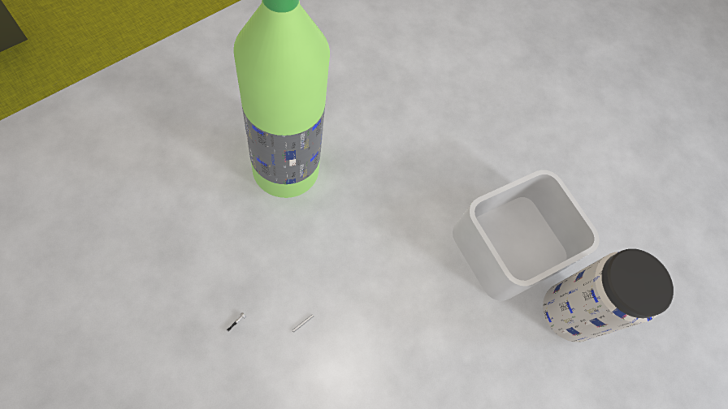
Q1. Estimate the true distance between the bin seen at x=523, y=234 and the surface at x=595, y=166. [centimetres]
A1. 16.8 centimetres

Q2. Okay, the jar seen at x=608, y=296 versus the surface at x=595, y=166: which one's closer to the camera?
A2. the jar seen at x=608, y=296

Q3. How far is the bin seen at x=523, y=234 from me, looking through this camera, in centimetres?
A3. 68.7 centimetres

Q4. Guess how far the surface at x=616, y=260 is from the lens. [centimetres]
A4. 52.3 centimetres

Q5. How far from the camera would you say the surface at x=504, y=293 is, in centimetres?
A5. 62.0 centimetres

